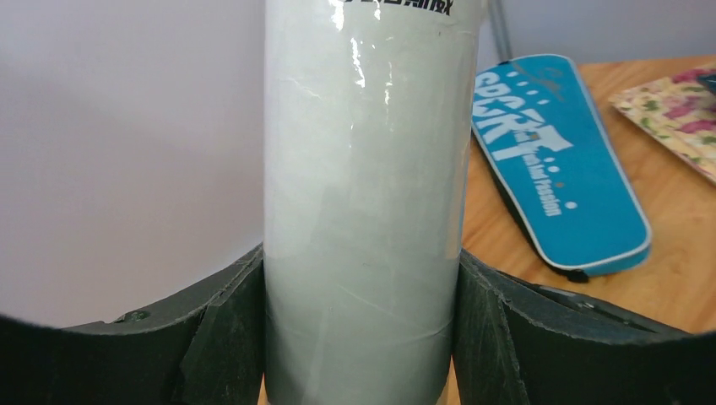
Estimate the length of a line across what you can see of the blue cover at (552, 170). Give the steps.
Physical size ≈ 15.8 cm
Edges: (503, 193), (610, 145)
Size in the image = √((610 − 503)² + (193 − 145)²) = 117 px
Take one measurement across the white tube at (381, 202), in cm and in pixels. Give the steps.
Physical size ≈ 5.4 cm
Edges: (265, 201), (462, 203)
Size in the image = √((462 − 265)² + (203 − 201)²) = 197 px
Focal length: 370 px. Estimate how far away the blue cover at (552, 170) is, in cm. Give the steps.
Depth = focal length × physical size / size in the image = 370 × 15.8 / 117 = 50.0 cm
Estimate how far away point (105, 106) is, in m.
0.534
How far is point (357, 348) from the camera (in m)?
0.094
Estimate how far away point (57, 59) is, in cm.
49.4
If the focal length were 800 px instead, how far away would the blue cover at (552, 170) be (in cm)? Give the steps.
Depth = focal length × physical size / size in the image = 800 × 15.8 / 117 = 108.0 cm
